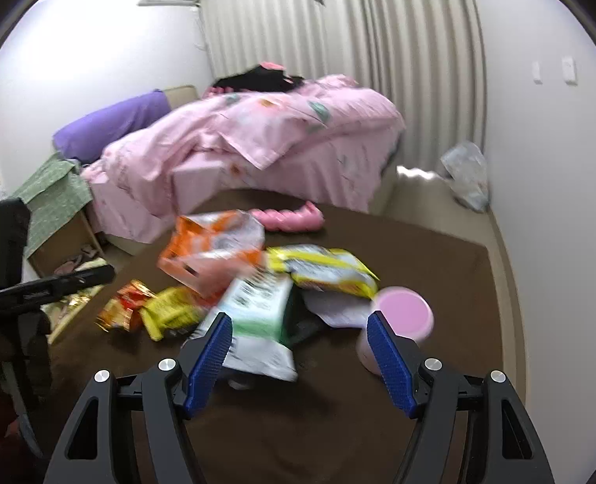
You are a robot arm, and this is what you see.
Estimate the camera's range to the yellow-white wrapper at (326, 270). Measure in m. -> approximately 0.241 metres
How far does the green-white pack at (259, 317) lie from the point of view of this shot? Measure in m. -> approximately 0.179 metres
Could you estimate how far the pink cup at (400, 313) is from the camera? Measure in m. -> approximately 0.165 metres
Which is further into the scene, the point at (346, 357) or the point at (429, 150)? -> the point at (429, 150)
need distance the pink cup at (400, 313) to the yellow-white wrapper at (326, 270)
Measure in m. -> approximately 0.093 metres
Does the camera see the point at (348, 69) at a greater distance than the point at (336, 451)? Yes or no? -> yes
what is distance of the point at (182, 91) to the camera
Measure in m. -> approximately 1.962 metres
